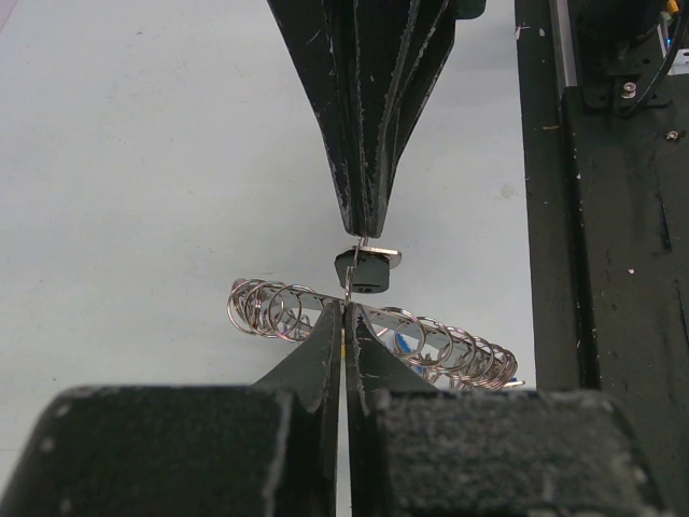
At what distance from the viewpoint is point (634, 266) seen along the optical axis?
0.321 metres

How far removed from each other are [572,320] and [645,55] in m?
0.257

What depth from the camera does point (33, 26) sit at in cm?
58.7

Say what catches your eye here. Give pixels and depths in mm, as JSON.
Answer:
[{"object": "black-headed key", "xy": [368, 271], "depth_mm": 160}]

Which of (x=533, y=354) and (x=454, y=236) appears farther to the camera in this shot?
(x=454, y=236)

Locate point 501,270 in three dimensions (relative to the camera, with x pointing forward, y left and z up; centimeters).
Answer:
(34.1, -12.4, -0.7)

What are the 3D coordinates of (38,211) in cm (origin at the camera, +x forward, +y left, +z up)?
(45.7, 34.0, 5.5)

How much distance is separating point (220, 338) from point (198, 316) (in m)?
0.031

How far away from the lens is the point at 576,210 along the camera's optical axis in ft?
1.147

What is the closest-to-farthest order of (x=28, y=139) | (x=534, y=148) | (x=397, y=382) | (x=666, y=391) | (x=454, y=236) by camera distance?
(x=397, y=382) < (x=666, y=391) < (x=454, y=236) < (x=534, y=148) < (x=28, y=139)

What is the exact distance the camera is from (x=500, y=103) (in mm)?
402

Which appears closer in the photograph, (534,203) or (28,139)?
(534,203)

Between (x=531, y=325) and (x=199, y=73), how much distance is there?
450 mm

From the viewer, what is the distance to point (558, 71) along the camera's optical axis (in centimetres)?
41.2

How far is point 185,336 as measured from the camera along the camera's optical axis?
14.52 inches

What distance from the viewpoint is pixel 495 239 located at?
352 mm

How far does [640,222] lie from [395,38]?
12.58 inches

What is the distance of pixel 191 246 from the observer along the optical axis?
1.326 feet
